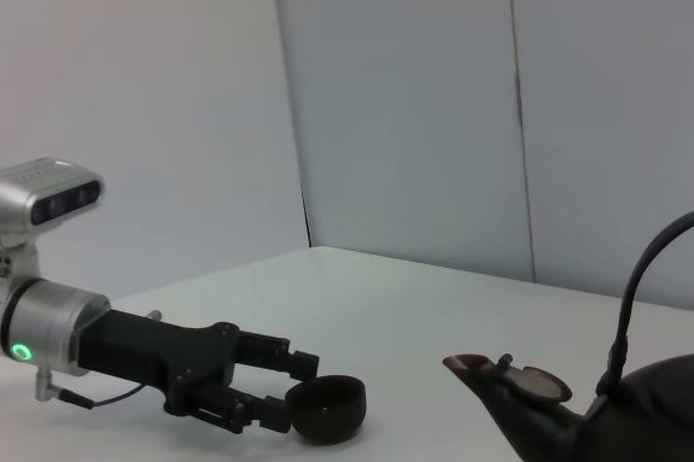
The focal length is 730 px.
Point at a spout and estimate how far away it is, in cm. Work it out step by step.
Location: (520, 398)
Opposite edges: (501, 430), (561, 381)
Span in the image = sqrt((561 - 501)^2 + (430 - 381)^2) = 77 px
Actual span: about 3.1 cm
Distance = focal length * actual span / span in the image = 730 * 3.1 / 77 = 29.4 cm
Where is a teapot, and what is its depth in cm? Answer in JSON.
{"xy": [619, 461], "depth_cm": 24.9}
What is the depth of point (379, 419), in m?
0.476
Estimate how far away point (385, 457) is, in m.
0.427
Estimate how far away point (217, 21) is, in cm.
92.6
